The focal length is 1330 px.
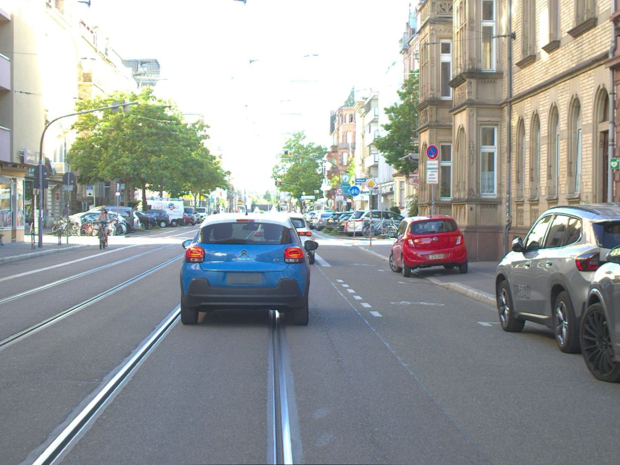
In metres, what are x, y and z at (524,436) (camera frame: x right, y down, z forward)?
(1.47, 1.39, 9.10)

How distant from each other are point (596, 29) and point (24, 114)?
3015 cm

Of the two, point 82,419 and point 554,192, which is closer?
point 82,419

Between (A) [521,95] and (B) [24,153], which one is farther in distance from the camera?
(B) [24,153]

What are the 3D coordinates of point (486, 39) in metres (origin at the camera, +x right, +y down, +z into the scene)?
(5.13, -5.54, 38.55)

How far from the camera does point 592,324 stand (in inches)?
483

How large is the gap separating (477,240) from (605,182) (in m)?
10.6

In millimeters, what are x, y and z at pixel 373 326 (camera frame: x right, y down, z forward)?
(842, 1247, 17708)

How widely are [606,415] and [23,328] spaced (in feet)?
29.3

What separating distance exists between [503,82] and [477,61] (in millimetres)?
1404

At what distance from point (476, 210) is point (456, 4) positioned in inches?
448

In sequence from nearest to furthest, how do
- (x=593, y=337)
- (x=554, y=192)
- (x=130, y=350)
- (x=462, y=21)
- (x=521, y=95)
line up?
(x=593, y=337) → (x=130, y=350) → (x=554, y=192) → (x=521, y=95) → (x=462, y=21)

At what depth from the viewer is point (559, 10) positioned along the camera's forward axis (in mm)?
32904

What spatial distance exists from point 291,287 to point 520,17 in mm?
23058

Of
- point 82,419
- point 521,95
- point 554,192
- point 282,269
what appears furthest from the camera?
point 521,95

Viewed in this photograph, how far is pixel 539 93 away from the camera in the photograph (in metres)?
35.0

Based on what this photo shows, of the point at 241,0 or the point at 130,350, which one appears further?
the point at 241,0

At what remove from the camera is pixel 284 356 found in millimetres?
14378

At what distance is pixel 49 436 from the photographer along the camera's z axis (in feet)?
29.2

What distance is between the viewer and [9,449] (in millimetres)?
8364

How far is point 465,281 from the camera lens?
28411 millimetres

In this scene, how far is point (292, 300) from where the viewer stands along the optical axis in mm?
16661

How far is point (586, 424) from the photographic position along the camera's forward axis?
9.72 meters
